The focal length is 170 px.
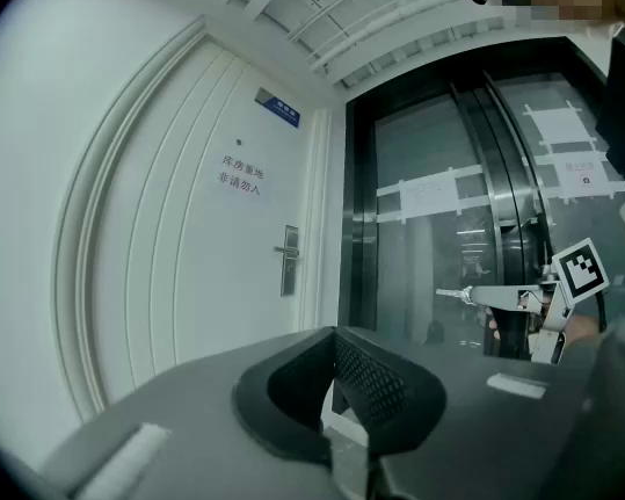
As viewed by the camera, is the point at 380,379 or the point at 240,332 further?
the point at 240,332

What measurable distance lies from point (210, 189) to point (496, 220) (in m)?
1.241

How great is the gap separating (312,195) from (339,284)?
1.734ft

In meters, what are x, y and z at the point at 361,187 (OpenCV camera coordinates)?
(0.323, -0.425, 1.102)

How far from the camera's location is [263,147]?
2.430 ft

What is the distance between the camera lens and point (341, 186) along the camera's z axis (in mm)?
1074

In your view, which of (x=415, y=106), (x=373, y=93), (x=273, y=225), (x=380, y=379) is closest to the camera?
(x=380, y=379)

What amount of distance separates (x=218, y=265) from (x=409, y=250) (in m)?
0.905

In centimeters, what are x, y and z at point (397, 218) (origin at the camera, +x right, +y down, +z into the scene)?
(48.8, -18.1, 92.6)

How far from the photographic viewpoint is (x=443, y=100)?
29.58 inches

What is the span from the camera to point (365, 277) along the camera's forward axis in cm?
100.3

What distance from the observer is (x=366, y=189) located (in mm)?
1078

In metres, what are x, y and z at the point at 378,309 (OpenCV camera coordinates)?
(0.373, 0.345, 0.931)

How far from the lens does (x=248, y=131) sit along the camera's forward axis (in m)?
0.686

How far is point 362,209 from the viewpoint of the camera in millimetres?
1080

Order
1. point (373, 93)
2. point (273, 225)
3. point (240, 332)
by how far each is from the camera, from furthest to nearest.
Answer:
point (373, 93) → point (273, 225) → point (240, 332)

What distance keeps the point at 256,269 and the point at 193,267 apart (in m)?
0.245

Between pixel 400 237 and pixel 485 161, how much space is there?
0.638 meters

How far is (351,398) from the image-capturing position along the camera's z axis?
8.4 cm

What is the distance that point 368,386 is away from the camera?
0.235 feet

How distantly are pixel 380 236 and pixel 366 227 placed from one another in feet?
0.346

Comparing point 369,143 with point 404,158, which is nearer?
point 404,158

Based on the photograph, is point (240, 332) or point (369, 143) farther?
point (369, 143)
